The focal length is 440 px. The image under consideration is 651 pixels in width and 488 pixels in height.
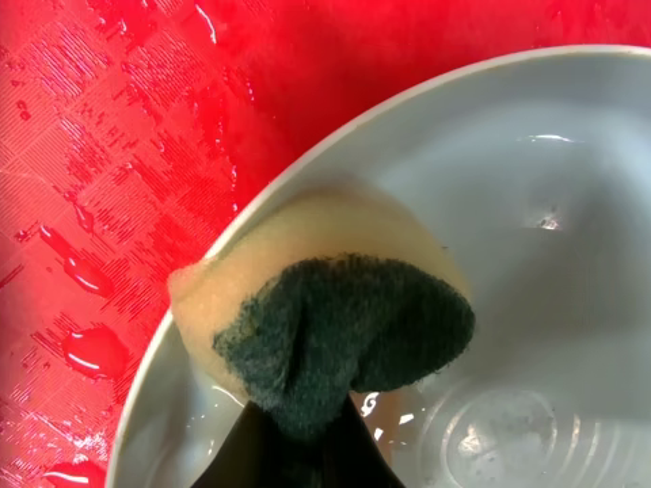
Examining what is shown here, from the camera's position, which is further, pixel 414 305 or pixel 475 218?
pixel 475 218

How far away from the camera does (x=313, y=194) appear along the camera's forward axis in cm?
9.8

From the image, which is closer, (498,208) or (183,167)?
(183,167)

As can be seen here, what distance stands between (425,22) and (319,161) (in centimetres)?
3.6

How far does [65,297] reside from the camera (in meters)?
0.086

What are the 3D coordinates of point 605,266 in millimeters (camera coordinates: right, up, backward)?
(76, -6, -123)

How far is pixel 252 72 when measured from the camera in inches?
3.40

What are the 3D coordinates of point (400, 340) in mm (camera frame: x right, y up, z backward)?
(15, -19, -87)

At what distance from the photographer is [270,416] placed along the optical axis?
0.076 m

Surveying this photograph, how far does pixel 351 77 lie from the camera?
0.299 ft

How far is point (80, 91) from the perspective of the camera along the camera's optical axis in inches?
3.13

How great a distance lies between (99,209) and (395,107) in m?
0.065

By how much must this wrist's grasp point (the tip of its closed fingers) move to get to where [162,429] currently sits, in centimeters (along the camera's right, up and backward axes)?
(-3.2, -0.9, -0.5)

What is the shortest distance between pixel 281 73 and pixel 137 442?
0.284ft

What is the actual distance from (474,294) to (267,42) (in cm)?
7.8

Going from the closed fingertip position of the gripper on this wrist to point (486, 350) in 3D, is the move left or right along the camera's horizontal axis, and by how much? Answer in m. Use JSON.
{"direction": "right", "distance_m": 0.049}

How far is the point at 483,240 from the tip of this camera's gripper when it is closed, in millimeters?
61

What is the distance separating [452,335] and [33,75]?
0.314ft

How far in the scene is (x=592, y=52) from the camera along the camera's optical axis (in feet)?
0.327

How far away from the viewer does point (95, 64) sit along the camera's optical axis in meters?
0.079

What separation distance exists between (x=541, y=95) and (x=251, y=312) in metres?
0.085

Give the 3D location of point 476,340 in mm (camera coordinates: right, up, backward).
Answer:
(39, -25, -117)

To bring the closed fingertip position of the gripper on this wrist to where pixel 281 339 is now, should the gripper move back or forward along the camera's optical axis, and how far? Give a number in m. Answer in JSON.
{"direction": "back", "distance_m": 0.017}

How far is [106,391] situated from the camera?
9.2 cm

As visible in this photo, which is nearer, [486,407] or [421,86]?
[421,86]
